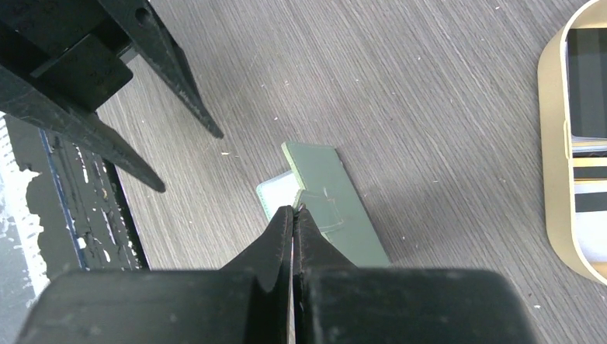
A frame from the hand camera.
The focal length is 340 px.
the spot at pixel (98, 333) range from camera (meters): 0.030
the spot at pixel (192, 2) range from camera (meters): 0.336
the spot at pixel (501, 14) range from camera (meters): 0.267
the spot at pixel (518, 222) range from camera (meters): 0.249
